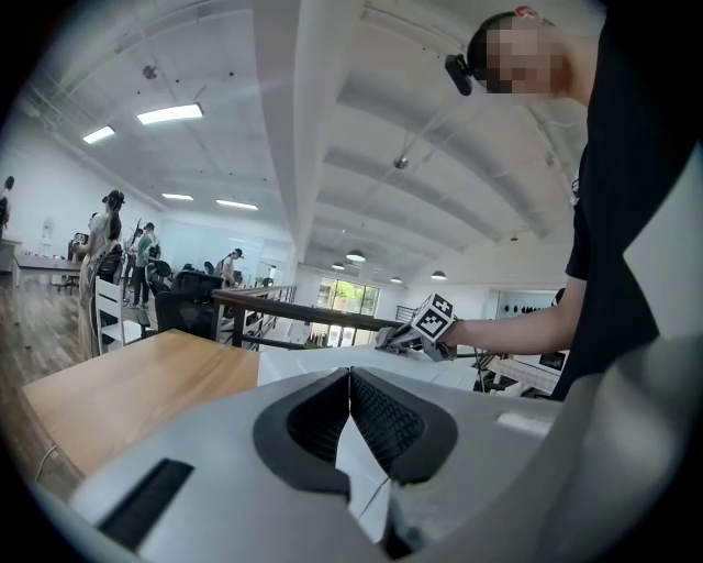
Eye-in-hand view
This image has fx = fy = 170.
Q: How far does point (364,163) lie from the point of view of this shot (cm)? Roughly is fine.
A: 302 centimeters
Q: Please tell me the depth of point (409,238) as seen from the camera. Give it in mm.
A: 5428 millimeters
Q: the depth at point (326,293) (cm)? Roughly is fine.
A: 603 centimeters
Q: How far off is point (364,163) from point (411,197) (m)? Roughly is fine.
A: 1.42 meters
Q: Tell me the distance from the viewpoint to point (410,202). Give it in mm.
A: 3899 millimeters
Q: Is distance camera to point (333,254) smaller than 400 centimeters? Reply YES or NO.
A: NO
